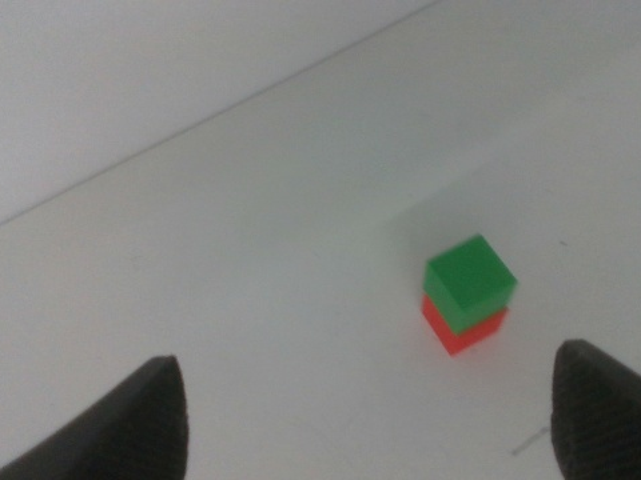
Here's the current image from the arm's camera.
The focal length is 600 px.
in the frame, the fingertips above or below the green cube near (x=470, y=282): below
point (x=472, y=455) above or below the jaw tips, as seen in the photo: below
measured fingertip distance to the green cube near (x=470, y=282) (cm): 33
